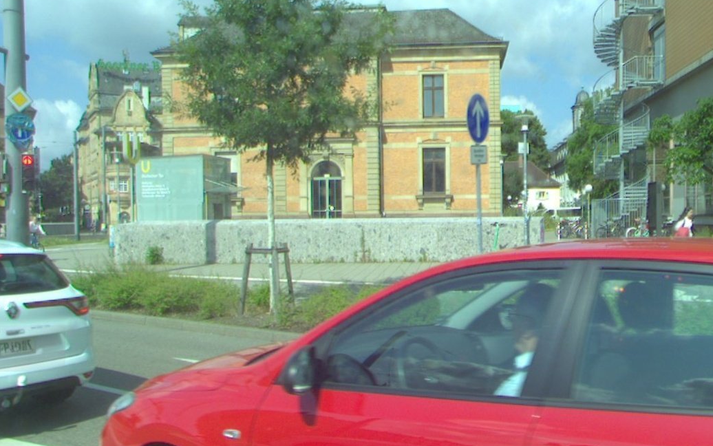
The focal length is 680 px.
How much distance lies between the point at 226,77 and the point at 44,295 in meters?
5.92

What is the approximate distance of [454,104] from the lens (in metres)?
38.7

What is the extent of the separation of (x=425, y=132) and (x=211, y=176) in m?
13.1

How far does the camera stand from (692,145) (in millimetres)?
24681

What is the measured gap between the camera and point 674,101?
3259cm

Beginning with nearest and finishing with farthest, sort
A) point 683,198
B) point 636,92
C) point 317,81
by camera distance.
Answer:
point 317,81 < point 683,198 < point 636,92

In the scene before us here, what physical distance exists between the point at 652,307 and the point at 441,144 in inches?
1443

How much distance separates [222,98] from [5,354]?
6.37 m

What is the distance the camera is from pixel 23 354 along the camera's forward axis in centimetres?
526

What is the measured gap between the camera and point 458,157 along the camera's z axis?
127ft

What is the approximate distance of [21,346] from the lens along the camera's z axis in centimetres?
525

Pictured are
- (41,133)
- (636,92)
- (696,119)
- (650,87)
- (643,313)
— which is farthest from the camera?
(636,92)

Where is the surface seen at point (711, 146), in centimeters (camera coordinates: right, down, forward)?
(1342, -277, 2456)

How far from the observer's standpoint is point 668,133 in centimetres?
2529

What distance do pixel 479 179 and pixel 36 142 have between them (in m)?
26.7

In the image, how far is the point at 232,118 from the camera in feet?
35.6

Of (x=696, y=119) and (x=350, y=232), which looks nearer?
(x=350, y=232)

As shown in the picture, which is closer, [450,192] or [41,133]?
[41,133]

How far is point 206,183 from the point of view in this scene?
104ft

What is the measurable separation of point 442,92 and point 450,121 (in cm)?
587

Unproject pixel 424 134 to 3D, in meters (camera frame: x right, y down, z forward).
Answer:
(4.01, -4.93, 38.99)

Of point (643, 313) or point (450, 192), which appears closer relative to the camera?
point (643, 313)

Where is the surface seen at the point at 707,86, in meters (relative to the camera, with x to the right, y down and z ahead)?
(15.19, -5.69, 28.19)
